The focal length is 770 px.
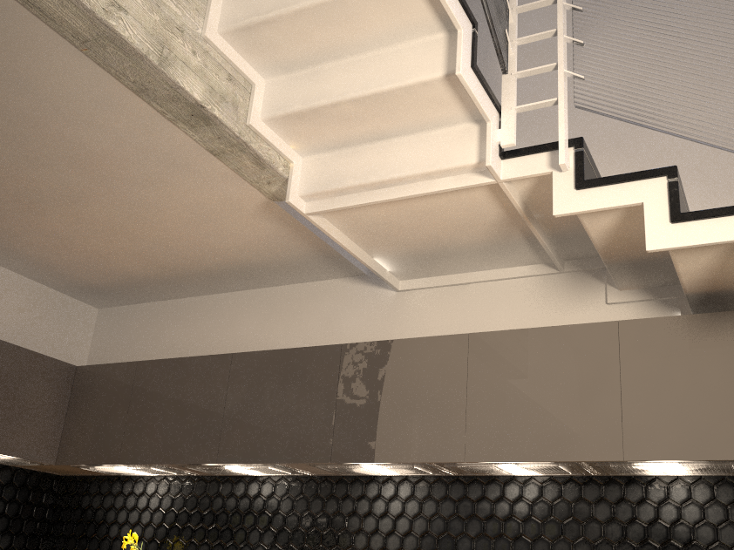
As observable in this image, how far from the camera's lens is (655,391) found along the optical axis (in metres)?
2.72

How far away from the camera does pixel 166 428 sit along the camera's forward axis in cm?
373

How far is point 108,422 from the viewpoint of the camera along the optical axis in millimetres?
3927

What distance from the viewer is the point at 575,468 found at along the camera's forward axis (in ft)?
9.46

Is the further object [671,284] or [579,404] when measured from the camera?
[671,284]

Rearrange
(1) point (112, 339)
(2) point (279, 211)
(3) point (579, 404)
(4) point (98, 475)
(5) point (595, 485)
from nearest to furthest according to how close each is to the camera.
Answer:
(3) point (579, 404) < (5) point (595, 485) < (2) point (279, 211) < (4) point (98, 475) < (1) point (112, 339)

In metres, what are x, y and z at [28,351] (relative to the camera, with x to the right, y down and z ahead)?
(-1.70, 0.39, 3.94)

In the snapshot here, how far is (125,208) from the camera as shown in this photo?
3.47 meters

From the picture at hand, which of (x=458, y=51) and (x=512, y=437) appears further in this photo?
(x=512, y=437)

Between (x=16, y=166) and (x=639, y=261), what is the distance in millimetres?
2512

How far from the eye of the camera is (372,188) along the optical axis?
9.73 feet

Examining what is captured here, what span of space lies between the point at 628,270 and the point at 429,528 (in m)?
1.37

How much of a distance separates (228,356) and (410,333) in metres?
0.88

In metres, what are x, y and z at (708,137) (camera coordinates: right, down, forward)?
(1.05, -0.43, 2.36)

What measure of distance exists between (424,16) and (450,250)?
1.16m

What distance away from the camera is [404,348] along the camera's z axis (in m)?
3.27

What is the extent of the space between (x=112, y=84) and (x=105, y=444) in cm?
201

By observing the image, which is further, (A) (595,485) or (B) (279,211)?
(B) (279,211)

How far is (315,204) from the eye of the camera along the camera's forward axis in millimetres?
3092

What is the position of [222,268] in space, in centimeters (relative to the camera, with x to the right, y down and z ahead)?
(-75, -3, 404)

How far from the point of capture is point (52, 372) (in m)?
4.05

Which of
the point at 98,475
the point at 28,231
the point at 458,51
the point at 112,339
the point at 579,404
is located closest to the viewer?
the point at 458,51

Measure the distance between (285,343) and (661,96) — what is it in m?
2.28
